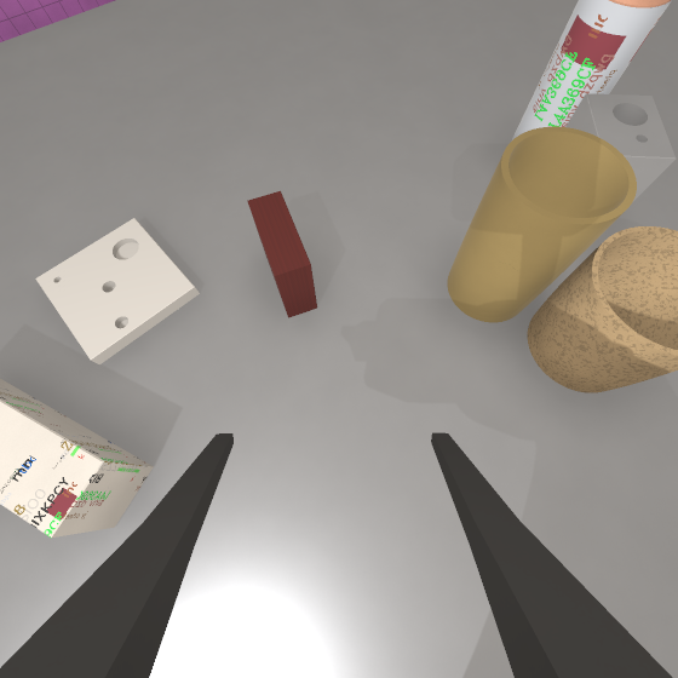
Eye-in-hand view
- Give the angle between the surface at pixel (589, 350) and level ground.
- 89 degrees
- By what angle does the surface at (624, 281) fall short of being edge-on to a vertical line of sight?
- 2 degrees
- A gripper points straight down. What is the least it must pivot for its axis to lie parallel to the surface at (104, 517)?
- 0 degrees
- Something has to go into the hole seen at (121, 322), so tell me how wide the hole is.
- 1 centimetre
